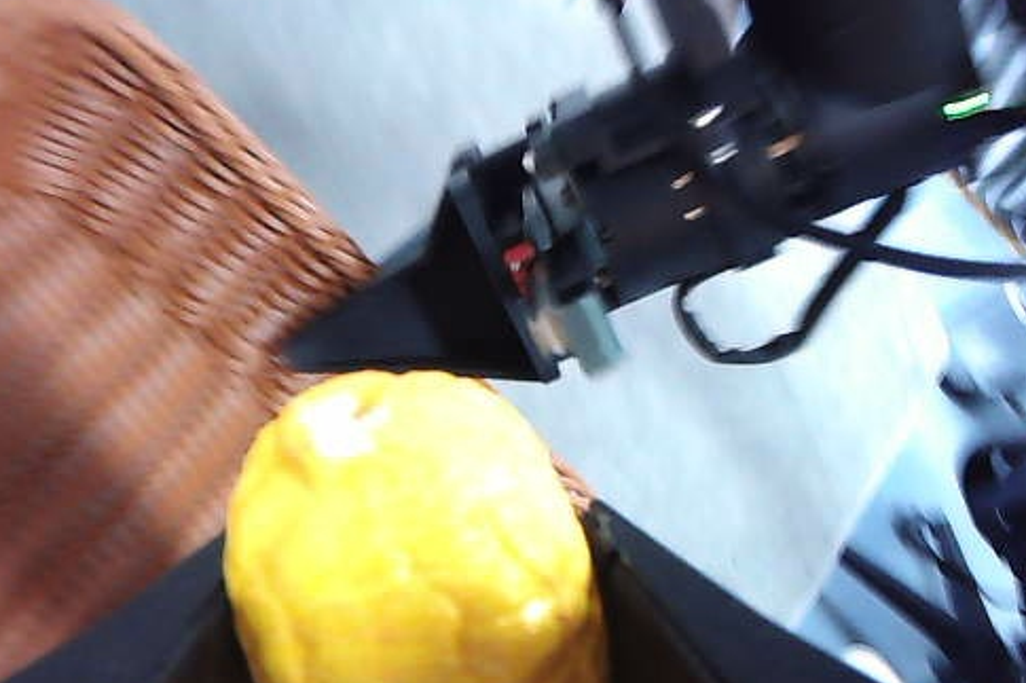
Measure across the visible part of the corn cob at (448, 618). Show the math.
True size: about 5.0 cm
Edge pixels: (247, 658), (596, 590)
Apparent size = sqrt((596 - 247)^2 + (658 - 590)^2) = 356 px
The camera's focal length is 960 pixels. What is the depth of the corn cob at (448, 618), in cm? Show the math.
Depth = focal length * true size / apparent size = 960 * 5.0 / 356 = 13.5 cm
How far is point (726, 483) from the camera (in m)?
0.57
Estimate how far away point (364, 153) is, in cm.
57.2
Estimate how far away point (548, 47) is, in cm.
74.6
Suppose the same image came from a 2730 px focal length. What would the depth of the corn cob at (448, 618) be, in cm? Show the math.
Depth = focal length * true size / apparent size = 2730 * 5.0 / 356 = 38.3 cm
